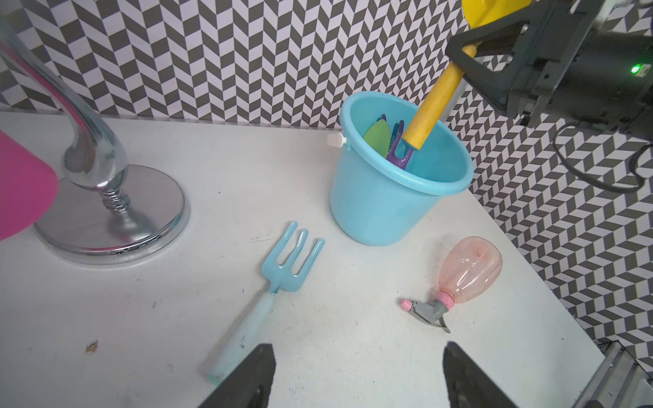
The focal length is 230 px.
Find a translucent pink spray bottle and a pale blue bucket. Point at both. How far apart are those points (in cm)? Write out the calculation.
Translucent pink spray bottle: pixel (470, 271), depth ≈ 39.6 cm
Pale blue bucket: pixel (382, 197), depth ≈ 32.9 cm
Difference in the image plane ≈ 19.9 cm
Depth difference = 39.6 - 32.9 = 6.7 cm
Total distance = √(difference in the image plane² + depth difference²) = √(19.9² + 6.7²) = 21.0 cm
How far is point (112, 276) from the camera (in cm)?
27.5
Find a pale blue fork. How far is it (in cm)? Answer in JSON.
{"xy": [280, 275], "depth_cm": 33.3}
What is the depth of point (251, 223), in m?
0.38
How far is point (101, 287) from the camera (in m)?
0.27
